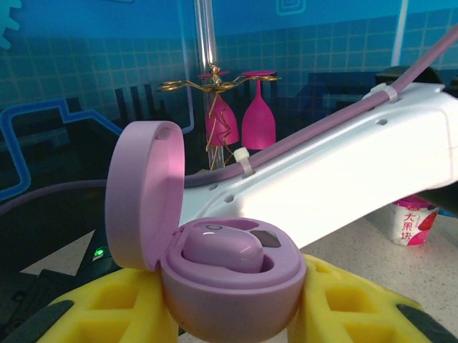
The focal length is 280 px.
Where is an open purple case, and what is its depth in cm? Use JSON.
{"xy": [143, 193], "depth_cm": 5.7}
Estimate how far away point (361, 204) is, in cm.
15.5
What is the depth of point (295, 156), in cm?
15.4
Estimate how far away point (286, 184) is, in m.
0.143
